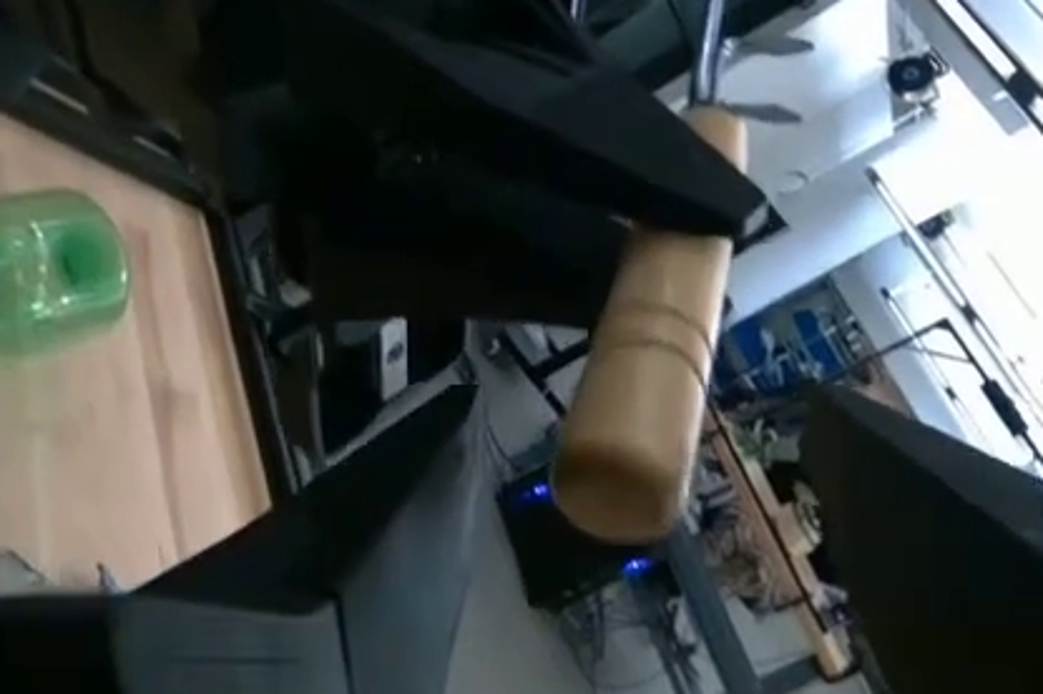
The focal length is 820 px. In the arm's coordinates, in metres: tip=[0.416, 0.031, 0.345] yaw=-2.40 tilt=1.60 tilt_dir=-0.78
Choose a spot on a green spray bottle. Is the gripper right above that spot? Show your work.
Green spray bottle: pixel (18, 285)
Spot straight below the gripper: (662, 414)
Gap right in the picture ~ -0.113 m
Gap up in the picture ~ 0.299 m
Picture right, in the arm's axes = (cos(yaw), sin(yaw)) = (cos(-2.40), sin(-2.40)) = (-0.737, -0.675)
Picture up, in the arm's axes = (-sin(yaw), cos(yaw)) = (0.675, -0.737)
Move = gap right * picture right + gap up * picture up = -0.113 * (-0.737, -0.675) + 0.299 * (0.675, -0.737) = (0.285, -0.144) m
Goal = tip + move = (0.416, 0.031) + (0.285, -0.144) = (0.701, -0.113) m
Length of the move = sqrt(0.285**2 + (-0.144)**2) = 0.319 m
Lined up (within 0.02 m)? 0.319 >= 0.02, so no
